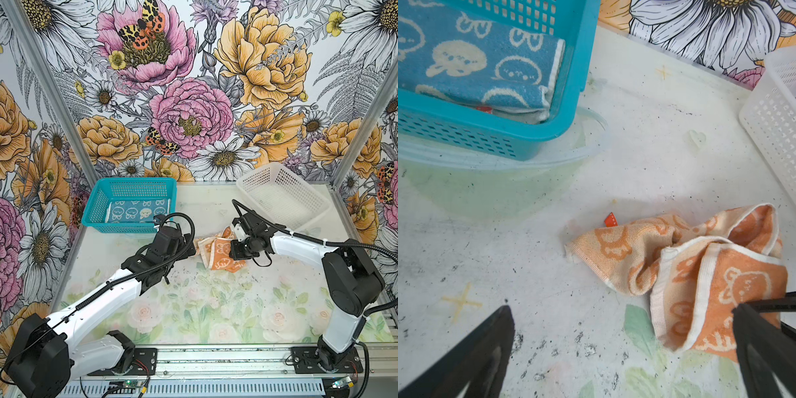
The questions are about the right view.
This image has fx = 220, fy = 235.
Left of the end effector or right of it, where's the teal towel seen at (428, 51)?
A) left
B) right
A
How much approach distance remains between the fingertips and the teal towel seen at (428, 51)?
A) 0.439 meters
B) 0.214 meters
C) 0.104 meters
B
